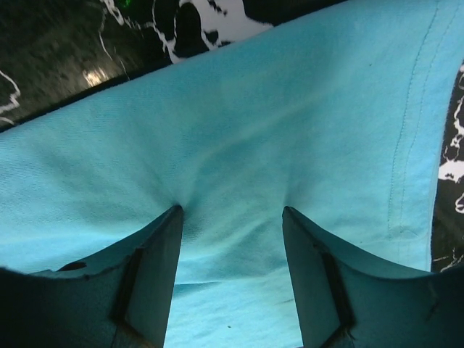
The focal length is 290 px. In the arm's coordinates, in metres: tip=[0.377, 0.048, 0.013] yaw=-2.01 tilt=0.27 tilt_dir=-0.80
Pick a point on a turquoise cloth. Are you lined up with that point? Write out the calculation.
Turquoise cloth: pixel (316, 116)
Going straight down, the gripper lands at: (231, 214)
Gap right in the image ≈ 0.036 m
Gap up in the image ≈ 0.053 m
Image right, in the arm's axes = (cos(yaw), sin(yaw)) = (cos(-2.01), sin(-2.01)) = (-0.425, -0.905)
Image up, in the arm's axes = (-sin(yaw), cos(yaw)) = (0.905, -0.425)
Move = gap right × image right + gap up × image up = 0.036 × (-0.425, -0.905) + 0.053 × (0.905, -0.425) = (0.033, -0.055) m
Goal = tip + move = (0.377, 0.048) + (0.033, -0.055) = (0.410, -0.007) m
Distance to move = √(0.033² + (-0.055)²) = 0.064 m
Lined up (within 0.02 m)? 0.064 ≥ 0.02, so no
